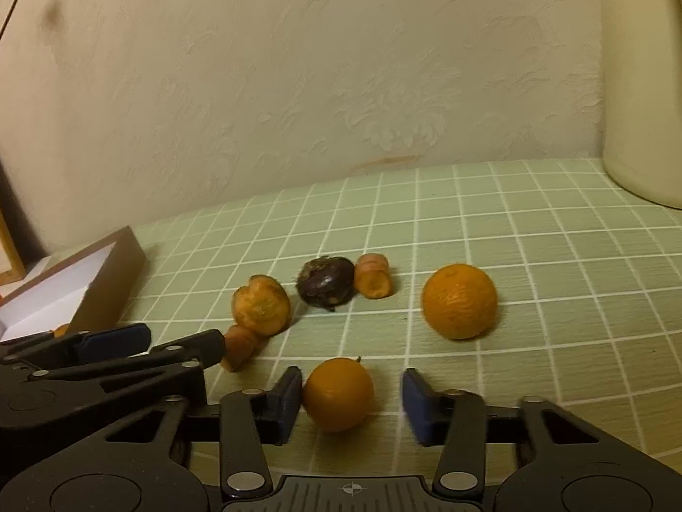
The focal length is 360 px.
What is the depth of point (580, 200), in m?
0.256
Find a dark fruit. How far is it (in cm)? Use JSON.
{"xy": [324, 283], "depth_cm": 22.0}
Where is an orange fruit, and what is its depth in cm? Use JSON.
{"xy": [459, 300], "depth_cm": 16.8}
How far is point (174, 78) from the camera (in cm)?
34.6
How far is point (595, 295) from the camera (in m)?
0.181
